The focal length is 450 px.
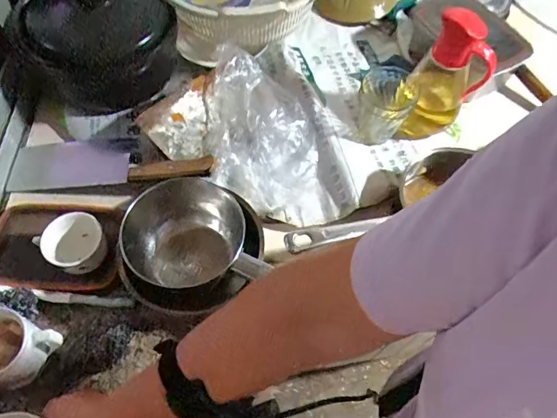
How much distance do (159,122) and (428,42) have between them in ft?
1.724

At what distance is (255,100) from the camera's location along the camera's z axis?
0.670 meters

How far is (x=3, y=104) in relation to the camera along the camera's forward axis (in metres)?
0.662

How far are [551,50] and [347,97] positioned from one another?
1.412ft

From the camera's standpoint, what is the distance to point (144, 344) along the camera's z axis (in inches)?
21.47

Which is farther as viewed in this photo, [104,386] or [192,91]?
[192,91]

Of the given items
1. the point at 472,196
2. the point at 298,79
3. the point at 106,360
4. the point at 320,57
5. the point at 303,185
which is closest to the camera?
the point at 472,196

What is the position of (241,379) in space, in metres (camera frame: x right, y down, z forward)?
(-0.028, 0.127, 0.338)

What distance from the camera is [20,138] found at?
0.681 metres

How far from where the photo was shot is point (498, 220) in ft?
0.661

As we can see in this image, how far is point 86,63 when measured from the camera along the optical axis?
0.667 metres

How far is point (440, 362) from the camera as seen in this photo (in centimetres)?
26.2

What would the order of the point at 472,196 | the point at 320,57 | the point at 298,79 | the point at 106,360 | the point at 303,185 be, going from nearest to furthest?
the point at 472,196
the point at 106,360
the point at 303,185
the point at 298,79
the point at 320,57

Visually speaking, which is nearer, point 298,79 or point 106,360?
point 106,360

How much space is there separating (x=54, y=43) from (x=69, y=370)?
0.451 metres

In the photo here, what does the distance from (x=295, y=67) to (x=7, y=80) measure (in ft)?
1.431

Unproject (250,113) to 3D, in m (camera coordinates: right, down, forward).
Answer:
(-0.041, -0.141, 0.665)

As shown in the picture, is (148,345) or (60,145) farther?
(60,145)

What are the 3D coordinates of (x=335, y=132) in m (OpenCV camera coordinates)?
(0.084, -0.115, 0.676)

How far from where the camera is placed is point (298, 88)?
0.702 metres

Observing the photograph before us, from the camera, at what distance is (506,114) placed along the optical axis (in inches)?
30.71

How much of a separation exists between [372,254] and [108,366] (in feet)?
1.277

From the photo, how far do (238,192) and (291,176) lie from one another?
77 mm
